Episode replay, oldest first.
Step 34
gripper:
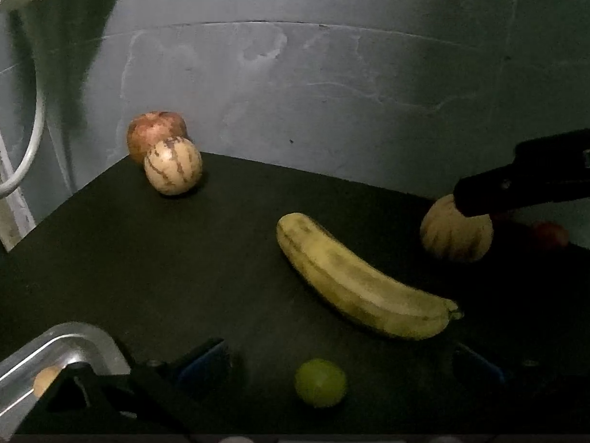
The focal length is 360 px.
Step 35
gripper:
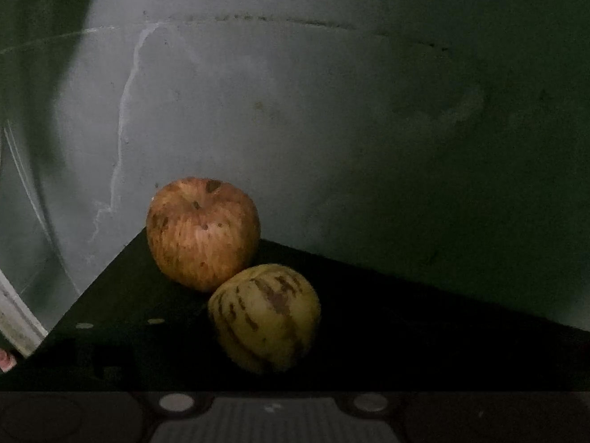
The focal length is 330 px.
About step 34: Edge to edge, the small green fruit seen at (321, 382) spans 1.0in.
